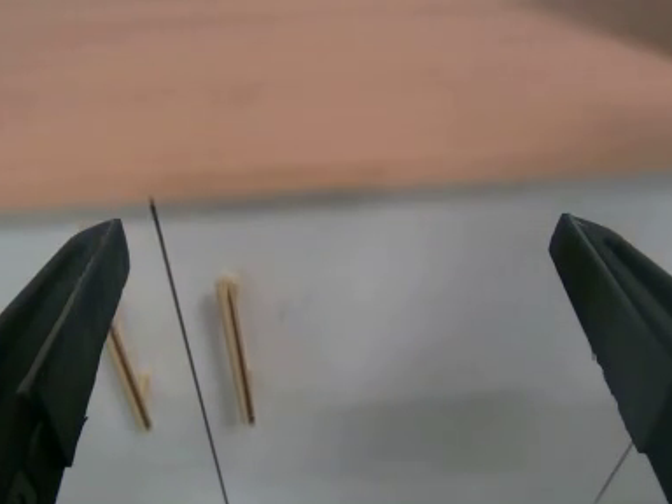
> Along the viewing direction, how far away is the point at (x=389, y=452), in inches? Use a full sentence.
Seen from the camera, the point at (x=389, y=452) lies at a depth of 21.4in.
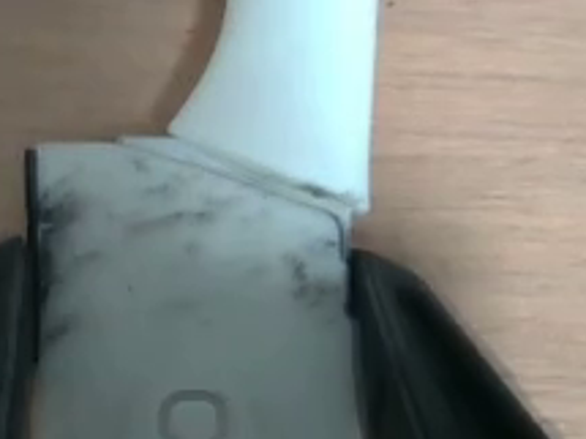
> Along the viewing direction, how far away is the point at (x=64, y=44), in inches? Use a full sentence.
Seen from the camera, the point at (x=64, y=44) lies at a depth of 6.3in.
